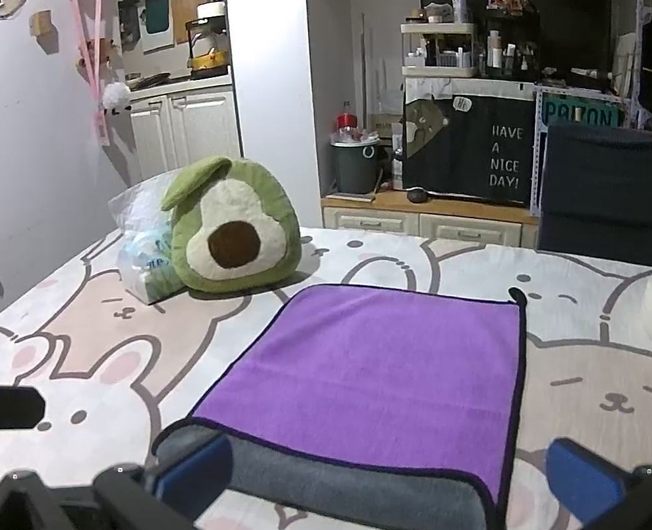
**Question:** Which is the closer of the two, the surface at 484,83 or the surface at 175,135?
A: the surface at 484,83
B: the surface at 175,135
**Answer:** A: the surface at 484,83

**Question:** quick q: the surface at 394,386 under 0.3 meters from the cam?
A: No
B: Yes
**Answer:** A: No

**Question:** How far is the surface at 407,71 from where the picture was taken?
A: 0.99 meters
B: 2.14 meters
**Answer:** B: 2.14 meters

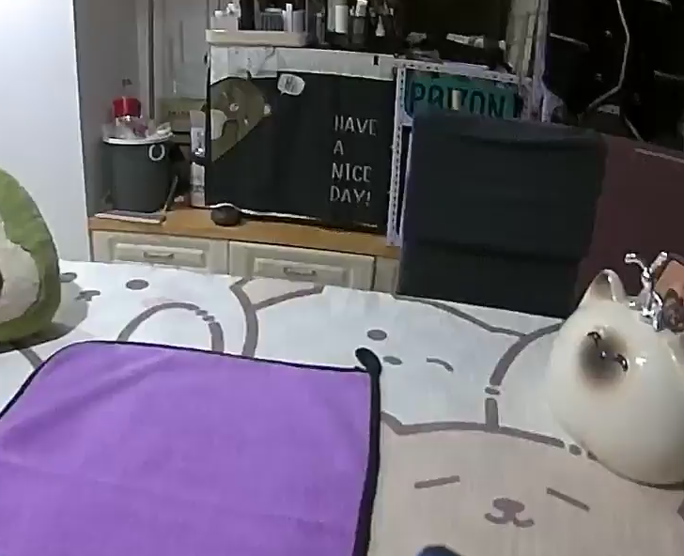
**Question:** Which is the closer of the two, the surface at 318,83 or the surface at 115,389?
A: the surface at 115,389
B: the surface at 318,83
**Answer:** A: the surface at 115,389

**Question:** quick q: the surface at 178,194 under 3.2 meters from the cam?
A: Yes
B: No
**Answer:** A: Yes

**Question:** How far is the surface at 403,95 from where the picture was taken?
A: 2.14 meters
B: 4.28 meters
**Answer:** A: 2.14 meters

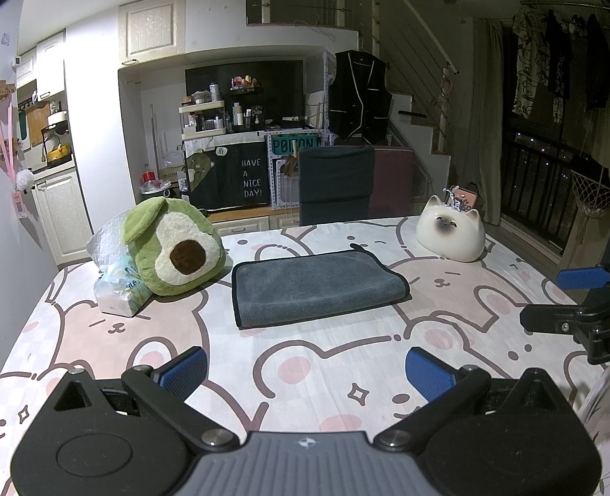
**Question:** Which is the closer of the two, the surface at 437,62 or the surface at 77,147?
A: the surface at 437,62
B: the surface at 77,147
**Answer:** B: the surface at 77,147

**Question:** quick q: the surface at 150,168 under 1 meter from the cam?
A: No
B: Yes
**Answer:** A: No

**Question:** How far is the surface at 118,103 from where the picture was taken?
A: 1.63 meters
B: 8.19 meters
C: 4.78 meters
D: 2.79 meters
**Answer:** A: 1.63 meters

